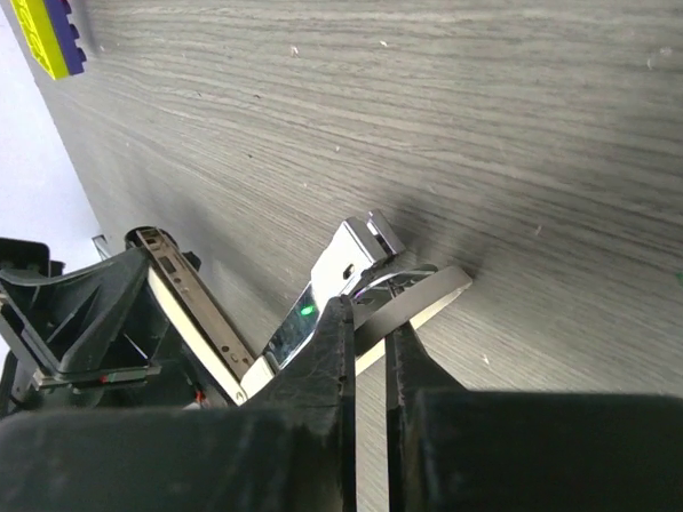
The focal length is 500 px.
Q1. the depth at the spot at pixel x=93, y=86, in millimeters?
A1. It's 390 mm away.

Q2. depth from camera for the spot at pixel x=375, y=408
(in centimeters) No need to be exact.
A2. Close to 10 cm.

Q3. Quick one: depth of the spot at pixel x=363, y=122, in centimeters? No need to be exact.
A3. About 16 cm.

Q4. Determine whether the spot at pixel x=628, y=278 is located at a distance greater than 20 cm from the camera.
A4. No.

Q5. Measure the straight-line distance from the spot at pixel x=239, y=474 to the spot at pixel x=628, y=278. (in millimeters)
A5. Around 104 mm.

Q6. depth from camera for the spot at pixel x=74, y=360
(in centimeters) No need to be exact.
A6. Depth: 29 cm.

